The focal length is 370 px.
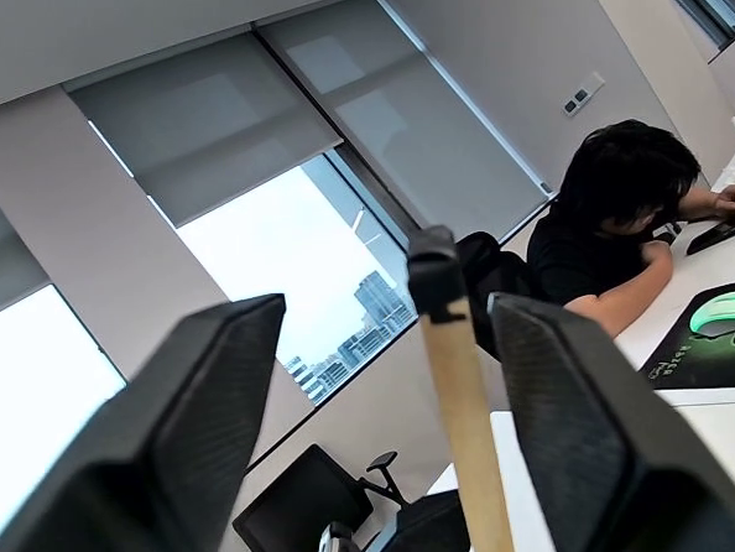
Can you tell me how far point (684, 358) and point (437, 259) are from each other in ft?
2.232

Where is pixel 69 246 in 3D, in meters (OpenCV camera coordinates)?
(-1.189, -0.114, 1.539)

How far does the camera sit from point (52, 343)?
5.134 feet

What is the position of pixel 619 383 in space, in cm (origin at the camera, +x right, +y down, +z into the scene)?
(4.1, 1.7, 6.0)

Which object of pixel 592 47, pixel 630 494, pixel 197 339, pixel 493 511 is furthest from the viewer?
pixel 592 47

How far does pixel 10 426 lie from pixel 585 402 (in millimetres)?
2065

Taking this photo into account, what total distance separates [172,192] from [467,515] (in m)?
2.123

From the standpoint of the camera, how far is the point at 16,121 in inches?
63.80

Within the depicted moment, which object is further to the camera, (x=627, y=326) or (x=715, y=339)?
(x=627, y=326)

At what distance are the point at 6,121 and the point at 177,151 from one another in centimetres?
65.2

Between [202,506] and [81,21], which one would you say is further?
[81,21]

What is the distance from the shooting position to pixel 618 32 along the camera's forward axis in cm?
182.9

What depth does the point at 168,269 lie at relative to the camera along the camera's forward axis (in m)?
1.611

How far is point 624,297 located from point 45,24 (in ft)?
6.946

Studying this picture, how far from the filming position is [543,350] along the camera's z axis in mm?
73

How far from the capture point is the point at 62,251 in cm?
152.7

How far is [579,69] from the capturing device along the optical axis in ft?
6.727

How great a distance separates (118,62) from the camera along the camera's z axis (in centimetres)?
178.4

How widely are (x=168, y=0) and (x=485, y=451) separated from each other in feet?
7.367

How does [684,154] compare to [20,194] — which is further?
[20,194]

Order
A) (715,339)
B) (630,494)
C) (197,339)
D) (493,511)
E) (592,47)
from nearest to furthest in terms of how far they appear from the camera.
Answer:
1. (630,494)
2. (197,339)
3. (493,511)
4. (715,339)
5. (592,47)

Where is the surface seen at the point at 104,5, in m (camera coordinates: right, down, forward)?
(-1.046, -1.074, 1.546)

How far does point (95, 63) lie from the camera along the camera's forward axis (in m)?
1.714
